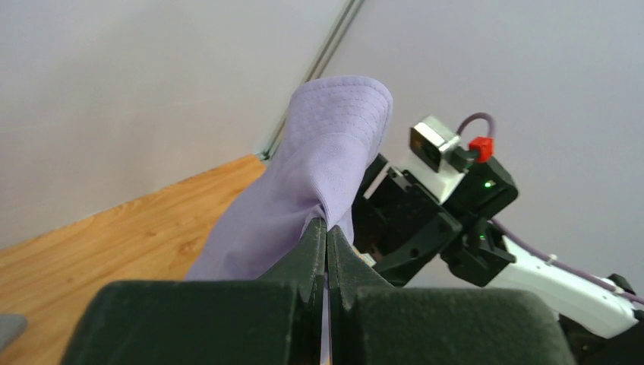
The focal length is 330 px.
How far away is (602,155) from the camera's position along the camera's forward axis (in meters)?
0.660

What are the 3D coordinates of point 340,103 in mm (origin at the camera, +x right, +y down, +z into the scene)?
(7, -46, 184)

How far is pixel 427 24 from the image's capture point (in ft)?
2.399

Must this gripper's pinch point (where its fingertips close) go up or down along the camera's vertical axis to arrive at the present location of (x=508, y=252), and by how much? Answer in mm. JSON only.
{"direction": "down", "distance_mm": 61}

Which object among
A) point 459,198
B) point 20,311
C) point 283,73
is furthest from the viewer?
point 283,73

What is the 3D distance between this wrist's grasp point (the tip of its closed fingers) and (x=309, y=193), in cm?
1.8

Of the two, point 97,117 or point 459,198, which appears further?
point 97,117

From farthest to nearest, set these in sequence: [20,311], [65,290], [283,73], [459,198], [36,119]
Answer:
[283,73] → [65,290] → [20,311] → [36,119] → [459,198]

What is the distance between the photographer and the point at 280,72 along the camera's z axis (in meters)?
0.773

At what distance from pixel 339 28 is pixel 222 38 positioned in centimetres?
36.2

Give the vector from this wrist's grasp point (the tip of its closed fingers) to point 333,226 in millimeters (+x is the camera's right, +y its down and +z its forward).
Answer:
(3, -2, -16)

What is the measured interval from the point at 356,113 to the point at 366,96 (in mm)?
13

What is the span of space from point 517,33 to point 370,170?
56.0cm

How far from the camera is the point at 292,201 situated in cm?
16.3

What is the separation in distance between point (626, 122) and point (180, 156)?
0.894 metres

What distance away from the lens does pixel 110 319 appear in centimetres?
3.2

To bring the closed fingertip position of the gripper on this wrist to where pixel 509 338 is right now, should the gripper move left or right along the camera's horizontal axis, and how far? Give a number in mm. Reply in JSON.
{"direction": "right", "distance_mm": 18}

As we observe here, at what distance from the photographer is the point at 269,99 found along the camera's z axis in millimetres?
827

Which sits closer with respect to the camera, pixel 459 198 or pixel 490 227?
pixel 459 198

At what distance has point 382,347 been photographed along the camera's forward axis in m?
0.031

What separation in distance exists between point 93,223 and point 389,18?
75.5cm

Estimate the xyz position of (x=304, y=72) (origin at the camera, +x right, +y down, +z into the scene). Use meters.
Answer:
(-0.063, -0.299, 0.867)

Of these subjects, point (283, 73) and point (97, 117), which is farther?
point (283, 73)

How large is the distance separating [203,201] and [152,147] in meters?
0.197

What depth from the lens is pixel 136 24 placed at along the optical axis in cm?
41.1

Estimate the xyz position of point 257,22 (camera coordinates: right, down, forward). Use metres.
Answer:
(-0.127, -0.292, 0.584)

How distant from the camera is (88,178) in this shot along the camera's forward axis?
0.532 metres
